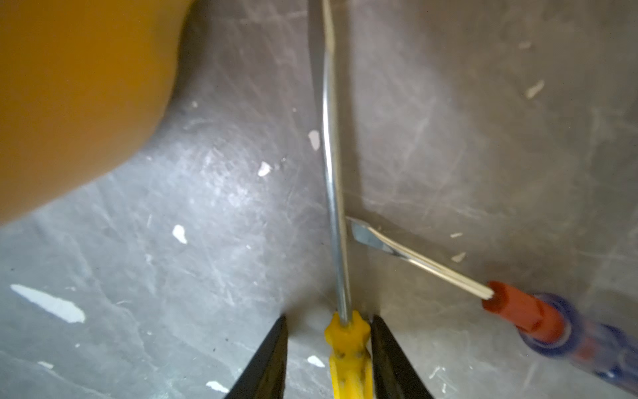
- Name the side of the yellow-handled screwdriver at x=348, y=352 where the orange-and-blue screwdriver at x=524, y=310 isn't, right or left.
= left
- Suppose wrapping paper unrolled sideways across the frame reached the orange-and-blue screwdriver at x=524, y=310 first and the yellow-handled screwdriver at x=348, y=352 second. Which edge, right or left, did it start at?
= right
